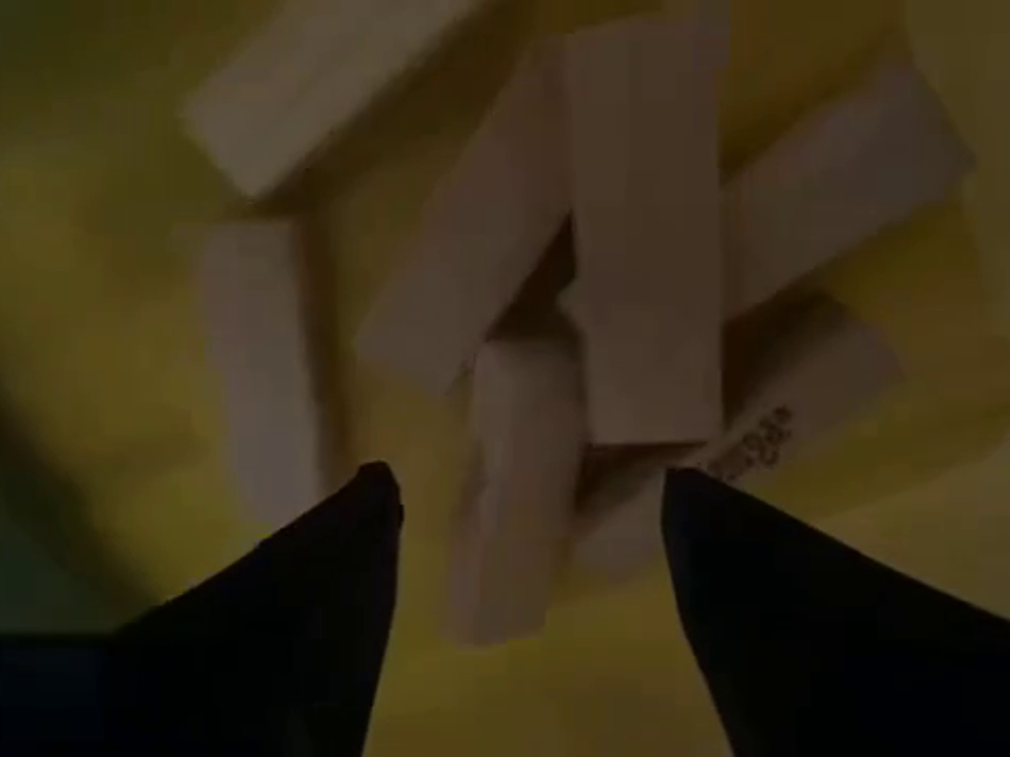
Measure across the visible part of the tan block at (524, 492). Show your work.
Actual span ~ 2.3 cm
Edge pixels: (471, 487), (574, 498)
Span in pixels = sqrt((574 - 471)**2 + (498 - 487)**2) = 104 px
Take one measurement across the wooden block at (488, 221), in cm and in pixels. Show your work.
Actual span ~ 2.7 cm
Edge pixels: (435, 188), (542, 255)
Span in pixels = sqrt((542 - 435)**2 + (255 - 188)**2) = 126 px
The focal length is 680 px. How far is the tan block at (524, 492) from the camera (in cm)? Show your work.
Depth = focal length * actual span / span in pixels = 680 * 2.3 / 104 = 15.0 cm
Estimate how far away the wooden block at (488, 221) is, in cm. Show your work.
Depth = focal length * actual span / span in pixels = 680 * 2.7 / 126 = 14.6 cm
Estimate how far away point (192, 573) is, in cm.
20.2
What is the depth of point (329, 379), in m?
0.164
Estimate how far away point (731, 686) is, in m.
0.085
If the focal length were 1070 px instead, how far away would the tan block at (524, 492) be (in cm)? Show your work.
Depth = focal length * actual span / span in pixels = 1070 * 2.3 / 104 = 23.7 cm
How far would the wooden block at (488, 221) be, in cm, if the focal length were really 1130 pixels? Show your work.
Depth = focal length * actual span / span in pixels = 1130 * 2.7 / 126 = 24.2 cm
